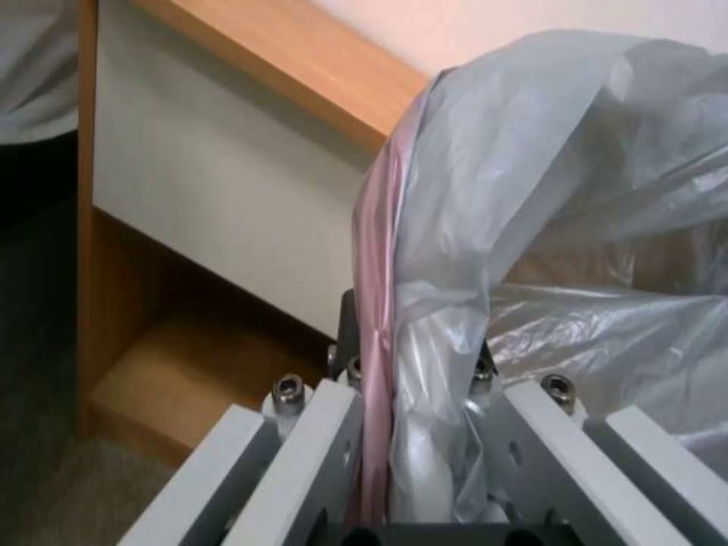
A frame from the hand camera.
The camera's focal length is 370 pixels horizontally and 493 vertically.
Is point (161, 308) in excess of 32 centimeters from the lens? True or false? True
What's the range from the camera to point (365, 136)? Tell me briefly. About 27.2 centimeters.
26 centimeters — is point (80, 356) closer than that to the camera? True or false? False
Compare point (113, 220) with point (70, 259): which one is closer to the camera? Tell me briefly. I'd say point (113, 220).
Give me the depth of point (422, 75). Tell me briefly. Point (422, 75) sits about 55.0 centimeters away.
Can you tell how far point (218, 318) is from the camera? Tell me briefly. Somewhere near 61.4 centimeters.
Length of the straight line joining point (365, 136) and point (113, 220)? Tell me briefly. Estimated: 29.5 centimeters.
